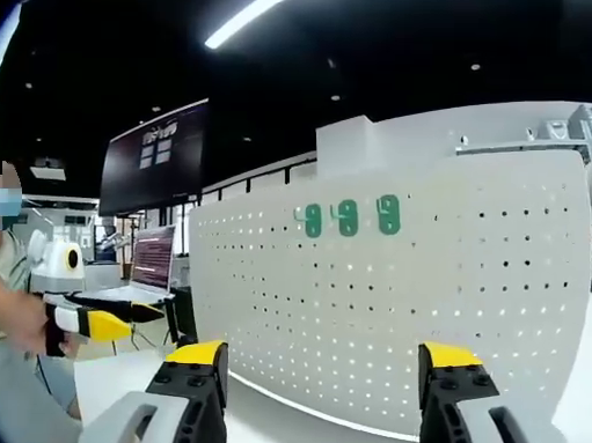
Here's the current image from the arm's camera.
Determine whether point 469,133 is positioned at a distance of less than 5 meters from the camera.
=> Yes.
What is the depth value of point 400,115?
=> Roughly 2.68 meters from the viewpoint.
In terms of distance to the camera, which is greater: point 217,190 or point 112,304?
=> Point 217,190 is more distant.
So how far is point 232,181 from point 400,115?
=> Somewhere around 3.44 meters.
Distance between point 492,228 and point 494,108 please
=> I get 2.92 meters.
Can you see whether point 232,181 or point 494,108 is farther from the camera?
=> My answer is point 232,181.
Give the depth of point 492,228 relative to the camera.
=> About 0.19 meters from the camera.
